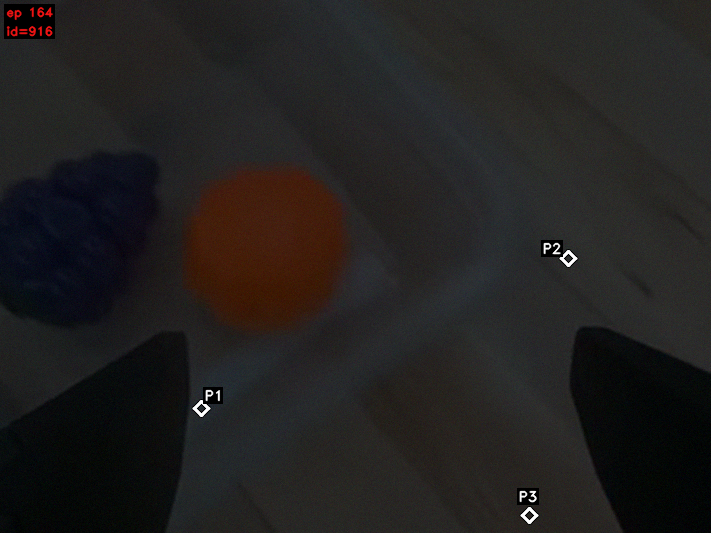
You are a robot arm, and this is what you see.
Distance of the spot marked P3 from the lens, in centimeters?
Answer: 22.5 centimetres
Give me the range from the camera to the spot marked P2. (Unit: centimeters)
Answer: 24.8 centimetres
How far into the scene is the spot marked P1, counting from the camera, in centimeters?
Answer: 23.9 centimetres
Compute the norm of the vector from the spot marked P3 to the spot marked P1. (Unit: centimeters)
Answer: 10.6 centimetres
